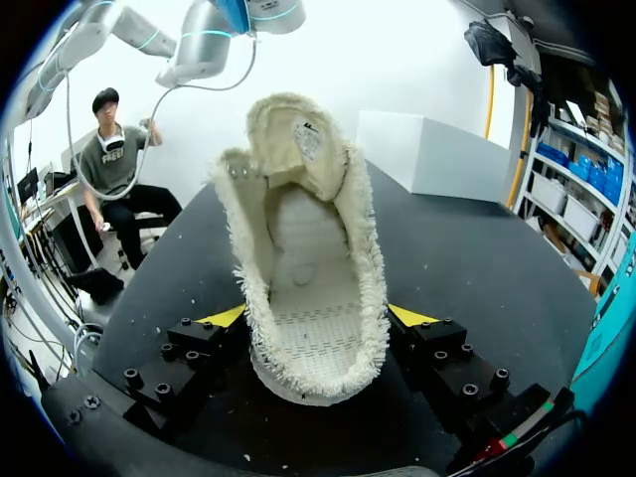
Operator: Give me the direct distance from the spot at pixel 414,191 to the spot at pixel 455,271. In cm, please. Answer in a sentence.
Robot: The spot at pixel 414,191 and the spot at pixel 455,271 are 21 centimetres apart.
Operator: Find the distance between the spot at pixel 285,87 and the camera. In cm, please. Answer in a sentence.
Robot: In this image, the depth of the spot at pixel 285,87 is roughly 117 centimetres.
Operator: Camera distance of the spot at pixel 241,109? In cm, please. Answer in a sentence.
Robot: From the viewpoint of this photo, the spot at pixel 241,109 is 120 centimetres away.
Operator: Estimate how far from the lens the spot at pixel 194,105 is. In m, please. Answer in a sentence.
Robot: In camera coordinates, the spot at pixel 194,105 has a depth of 1.11 metres.
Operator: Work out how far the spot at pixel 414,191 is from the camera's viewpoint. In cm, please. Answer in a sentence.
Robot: The camera is separated from the spot at pixel 414,191 by 35 centimetres.
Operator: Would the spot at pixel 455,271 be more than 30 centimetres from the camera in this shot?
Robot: nope
